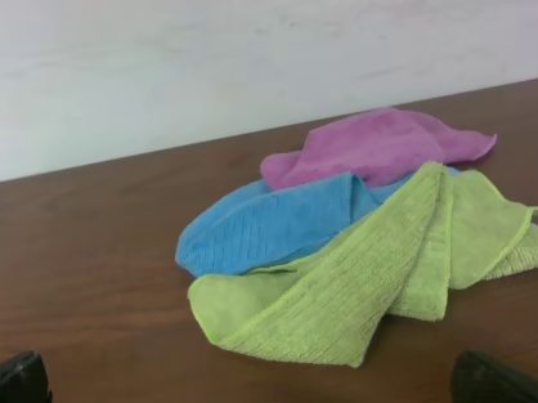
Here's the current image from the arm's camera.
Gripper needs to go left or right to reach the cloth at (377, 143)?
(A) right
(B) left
(A) right

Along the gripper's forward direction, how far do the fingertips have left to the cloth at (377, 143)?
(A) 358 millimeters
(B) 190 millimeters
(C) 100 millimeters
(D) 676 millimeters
(A) 358 millimeters

